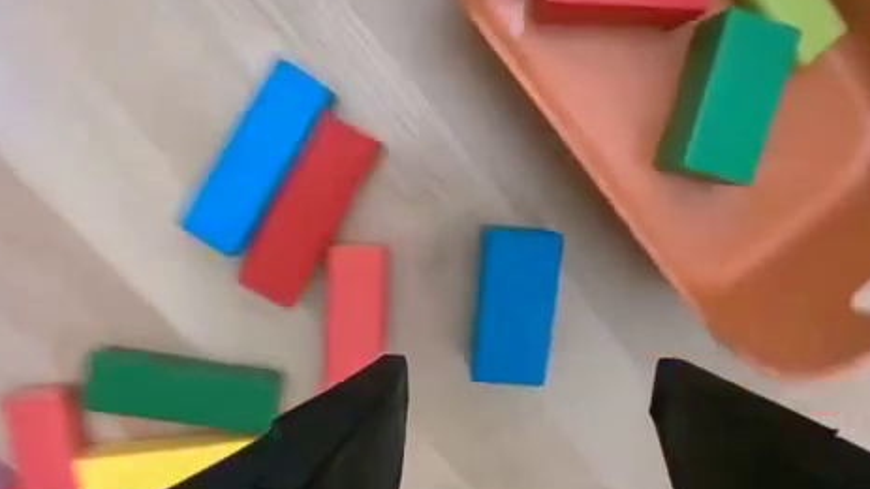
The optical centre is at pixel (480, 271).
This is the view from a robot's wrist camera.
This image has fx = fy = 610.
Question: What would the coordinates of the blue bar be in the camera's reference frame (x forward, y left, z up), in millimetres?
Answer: (235, -15, -12)

